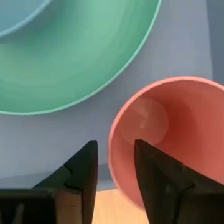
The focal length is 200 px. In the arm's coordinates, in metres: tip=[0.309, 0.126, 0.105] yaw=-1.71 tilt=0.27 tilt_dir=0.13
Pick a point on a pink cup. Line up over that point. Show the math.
Pink cup: at (188, 140)
Going straight down, the gripper lands at: (112, 121)
Gap right in the image ≈ 0.057 m
Gap up in the image ≈ -0.006 m
Image right, in the arm's axes = (cos(yaw), sin(yaw)) = (cos(-1.71), sin(-1.71)) = (-0.139, -0.990)
Image up, in the arm's axes = (-sin(yaw), cos(yaw)) = (0.990, -0.139)
Move = gap right × image right + gap up × image up = 0.057 × (-0.139, -0.990) + (-0.006) × (0.990, -0.139) = (-0.014, -0.056) m
Goal = tip + move = (0.309, 0.126) + (-0.014, -0.056) = (0.295, 0.070) m
Distance to move = √((-0.014)² + (-0.056)²) = 0.058 m
Lined up already (within 0.02 m)? 0.058 ≥ 0.02, so no
